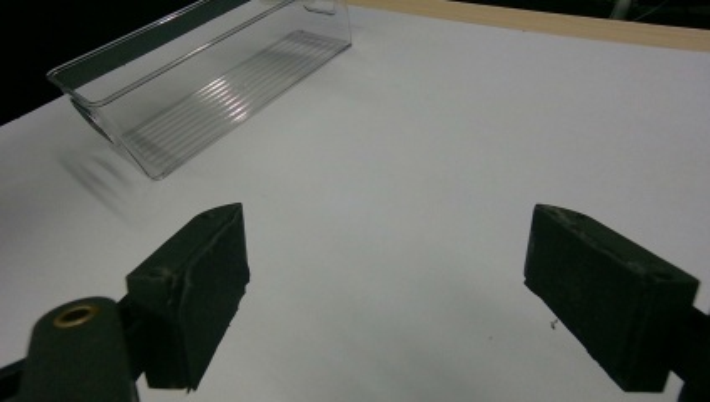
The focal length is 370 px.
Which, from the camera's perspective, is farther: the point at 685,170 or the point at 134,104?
the point at 134,104

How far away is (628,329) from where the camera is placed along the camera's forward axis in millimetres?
67

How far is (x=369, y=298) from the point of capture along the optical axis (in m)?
0.193

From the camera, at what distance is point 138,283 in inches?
2.47

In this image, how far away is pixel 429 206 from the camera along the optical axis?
0.748 ft

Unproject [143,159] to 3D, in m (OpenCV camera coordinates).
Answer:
(-0.168, -0.032, 0.288)

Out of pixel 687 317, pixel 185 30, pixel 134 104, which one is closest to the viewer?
pixel 687 317

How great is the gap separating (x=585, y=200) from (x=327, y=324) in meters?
0.165

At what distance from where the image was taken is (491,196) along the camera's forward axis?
0.226 meters

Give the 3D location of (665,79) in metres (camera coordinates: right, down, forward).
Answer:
(0.237, -0.092, 0.276)

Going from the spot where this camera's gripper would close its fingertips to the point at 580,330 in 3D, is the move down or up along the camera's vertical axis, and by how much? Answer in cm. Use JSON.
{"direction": "down", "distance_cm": 2.2}

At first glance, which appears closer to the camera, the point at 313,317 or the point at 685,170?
the point at 313,317

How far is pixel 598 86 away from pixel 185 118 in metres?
0.334

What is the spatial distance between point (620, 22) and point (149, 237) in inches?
19.32

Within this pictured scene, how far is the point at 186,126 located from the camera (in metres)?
0.318

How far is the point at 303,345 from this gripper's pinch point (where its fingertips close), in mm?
101

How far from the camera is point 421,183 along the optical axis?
243 mm

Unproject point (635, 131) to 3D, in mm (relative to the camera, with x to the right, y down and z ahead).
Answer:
(190, -47, 244)

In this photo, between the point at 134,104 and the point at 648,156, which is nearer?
the point at 648,156

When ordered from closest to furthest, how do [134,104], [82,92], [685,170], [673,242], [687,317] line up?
1. [687,317]
2. [673,242]
3. [685,170]
4. [134,104]
5. [82,92]

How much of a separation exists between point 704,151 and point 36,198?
0.485m

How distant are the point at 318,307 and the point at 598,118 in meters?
0.235

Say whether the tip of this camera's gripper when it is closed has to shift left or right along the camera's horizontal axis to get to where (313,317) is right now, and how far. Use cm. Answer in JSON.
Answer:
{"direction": "left", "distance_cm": 3.0}

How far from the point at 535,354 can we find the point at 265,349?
0.418ft

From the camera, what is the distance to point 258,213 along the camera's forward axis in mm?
247

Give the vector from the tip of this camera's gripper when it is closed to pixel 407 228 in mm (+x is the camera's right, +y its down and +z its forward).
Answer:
(23, 10, 107)

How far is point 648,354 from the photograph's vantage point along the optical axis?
0.218 ft
